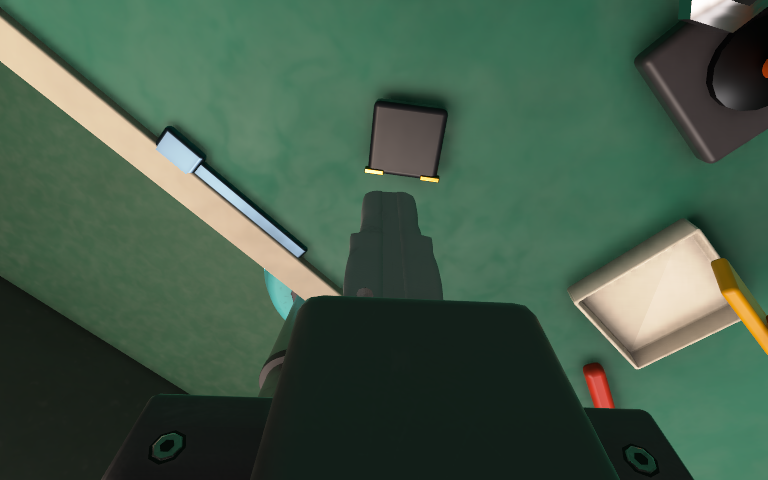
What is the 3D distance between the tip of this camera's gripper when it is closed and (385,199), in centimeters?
1.2

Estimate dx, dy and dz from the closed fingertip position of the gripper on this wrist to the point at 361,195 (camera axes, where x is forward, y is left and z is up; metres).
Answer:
(0.137, 0.019, 0.022)

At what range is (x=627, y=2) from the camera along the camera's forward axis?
0.231 m

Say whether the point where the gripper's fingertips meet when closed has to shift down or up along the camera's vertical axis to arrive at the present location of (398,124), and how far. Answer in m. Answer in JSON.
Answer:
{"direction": "up", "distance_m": 0.064}

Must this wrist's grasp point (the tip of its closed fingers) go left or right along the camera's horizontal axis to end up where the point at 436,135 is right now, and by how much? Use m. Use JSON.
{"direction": "right", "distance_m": 0.034}

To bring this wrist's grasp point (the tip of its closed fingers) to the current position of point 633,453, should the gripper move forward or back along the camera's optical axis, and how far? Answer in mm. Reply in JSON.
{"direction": "back", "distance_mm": 111}

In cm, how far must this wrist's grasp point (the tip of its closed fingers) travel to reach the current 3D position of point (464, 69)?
14.2

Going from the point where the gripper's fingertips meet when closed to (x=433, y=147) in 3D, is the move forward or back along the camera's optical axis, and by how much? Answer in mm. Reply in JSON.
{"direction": "forward", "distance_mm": 98}

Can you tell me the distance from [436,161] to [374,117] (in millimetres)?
52

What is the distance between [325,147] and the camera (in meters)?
0.289

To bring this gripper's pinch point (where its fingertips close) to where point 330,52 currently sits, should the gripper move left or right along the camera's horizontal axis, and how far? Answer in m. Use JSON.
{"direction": "left", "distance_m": 0.037}

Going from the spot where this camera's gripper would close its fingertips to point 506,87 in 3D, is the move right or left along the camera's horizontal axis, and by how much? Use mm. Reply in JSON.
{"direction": "right", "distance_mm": 80}

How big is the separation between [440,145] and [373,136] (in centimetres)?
4.6

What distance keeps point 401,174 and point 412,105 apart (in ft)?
0.156

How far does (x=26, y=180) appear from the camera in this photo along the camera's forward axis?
126.7cm

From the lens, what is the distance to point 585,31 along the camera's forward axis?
240mm

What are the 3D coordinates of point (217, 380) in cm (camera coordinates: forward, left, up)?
(166.3, 71.1, -60.0)

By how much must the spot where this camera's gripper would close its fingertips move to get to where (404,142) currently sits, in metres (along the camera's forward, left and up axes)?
(0.098, -0.012, 0.053)

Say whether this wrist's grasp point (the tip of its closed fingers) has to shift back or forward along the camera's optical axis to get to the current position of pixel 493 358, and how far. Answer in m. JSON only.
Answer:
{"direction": "back", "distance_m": 0.126}

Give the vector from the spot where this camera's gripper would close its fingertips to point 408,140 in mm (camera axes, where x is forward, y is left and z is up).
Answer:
(97, -15, 55)
